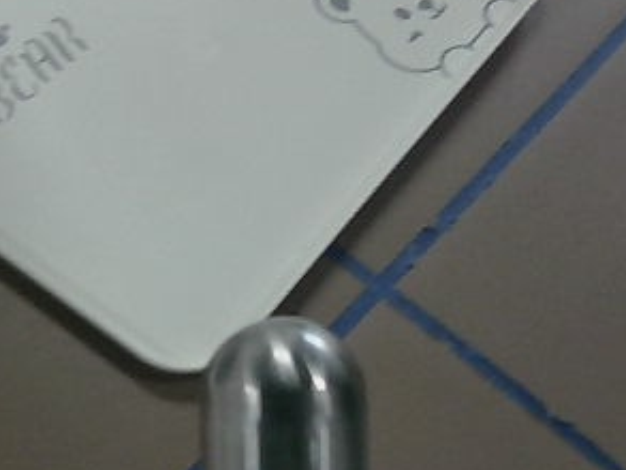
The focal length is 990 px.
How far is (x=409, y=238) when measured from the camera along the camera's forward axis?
0.530 metres

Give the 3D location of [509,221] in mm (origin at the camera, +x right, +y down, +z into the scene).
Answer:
(105, -7, 548)

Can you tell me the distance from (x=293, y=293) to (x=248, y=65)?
0.485 feet

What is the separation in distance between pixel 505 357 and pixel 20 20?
0.325 m

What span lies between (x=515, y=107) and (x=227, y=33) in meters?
0.172

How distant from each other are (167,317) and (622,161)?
0.279 m

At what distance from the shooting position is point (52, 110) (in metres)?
0.532

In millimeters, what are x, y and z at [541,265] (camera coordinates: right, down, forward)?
(120, 17, 537)

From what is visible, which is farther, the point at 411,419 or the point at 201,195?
the point at 201,195

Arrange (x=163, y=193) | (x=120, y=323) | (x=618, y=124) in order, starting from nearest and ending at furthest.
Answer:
(x=120, y=323) < (x=163, y=193) < (x=618, y=124)

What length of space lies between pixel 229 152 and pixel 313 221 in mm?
60

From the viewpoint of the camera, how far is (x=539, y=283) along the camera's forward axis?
1.741ft

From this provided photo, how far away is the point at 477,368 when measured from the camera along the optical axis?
497 mm

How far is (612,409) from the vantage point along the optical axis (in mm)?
499

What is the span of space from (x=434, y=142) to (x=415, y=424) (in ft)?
0.559

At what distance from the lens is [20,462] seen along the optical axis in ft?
1.411

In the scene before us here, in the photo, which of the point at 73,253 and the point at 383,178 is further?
the point at 383,178

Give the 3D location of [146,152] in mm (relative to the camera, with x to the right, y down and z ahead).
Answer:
(-89, -44, 528)

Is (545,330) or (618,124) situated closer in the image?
(545,330)

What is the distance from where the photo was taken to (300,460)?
0.131 metres

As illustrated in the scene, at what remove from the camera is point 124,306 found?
0.478m

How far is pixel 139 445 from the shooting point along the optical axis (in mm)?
444

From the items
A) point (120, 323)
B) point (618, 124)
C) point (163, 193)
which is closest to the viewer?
point (120, 323)
